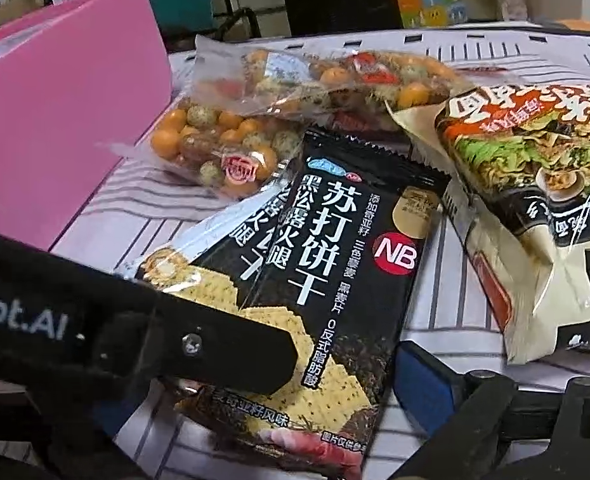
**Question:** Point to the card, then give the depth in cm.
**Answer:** not found

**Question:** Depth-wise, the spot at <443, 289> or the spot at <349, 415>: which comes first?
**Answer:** the spot at <349, 415>

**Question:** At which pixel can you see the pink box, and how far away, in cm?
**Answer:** <21, 136>, 22 cm

